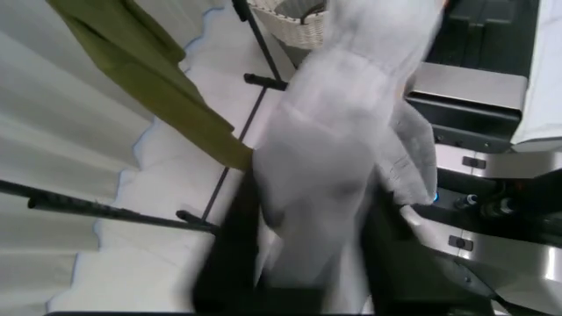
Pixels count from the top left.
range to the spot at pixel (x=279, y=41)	107.6 cm
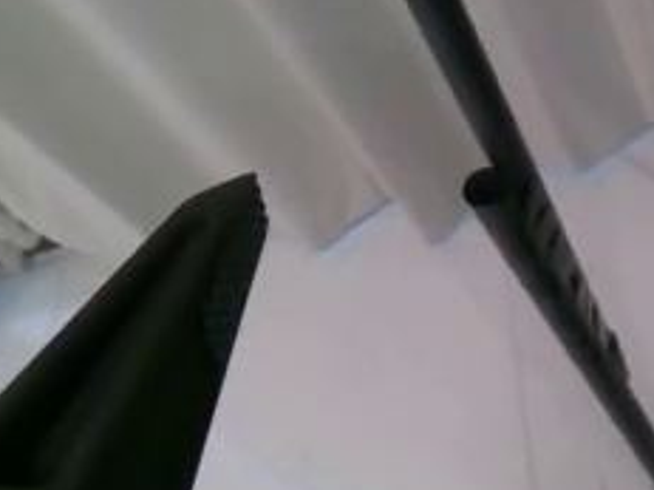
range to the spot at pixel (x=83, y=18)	116.9 cm
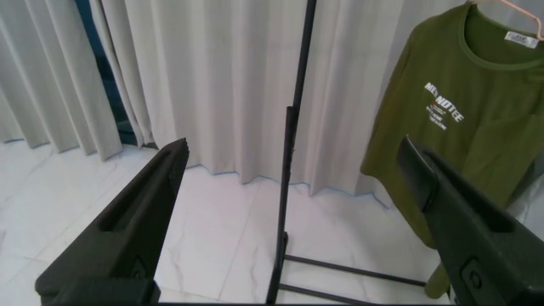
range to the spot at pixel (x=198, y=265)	116.9 cm
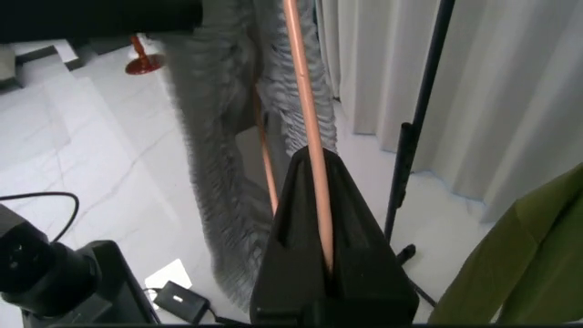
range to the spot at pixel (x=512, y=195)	114.5 cm
